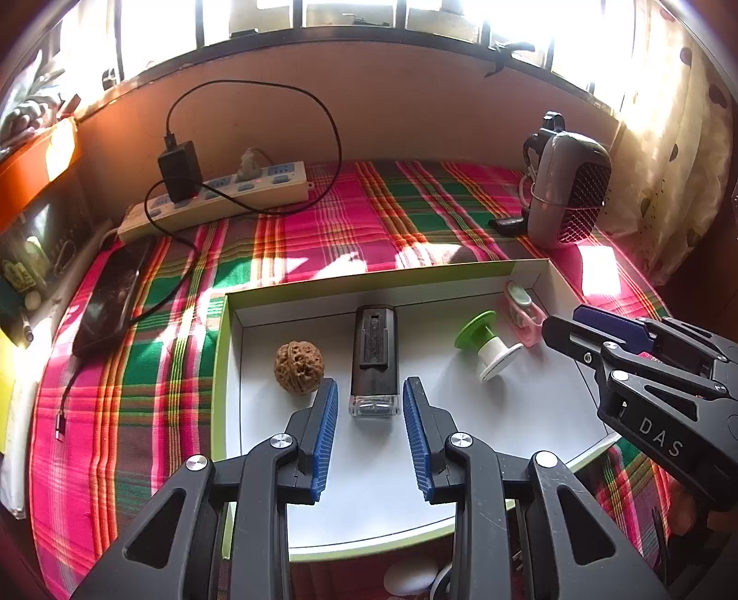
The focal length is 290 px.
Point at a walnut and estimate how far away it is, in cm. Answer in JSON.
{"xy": [298, 363], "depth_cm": 14.5}
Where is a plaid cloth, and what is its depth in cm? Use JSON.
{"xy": [137, 407], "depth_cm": 14.1}
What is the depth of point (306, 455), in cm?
7.2
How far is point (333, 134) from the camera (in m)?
0.355
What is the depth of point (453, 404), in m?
0.158
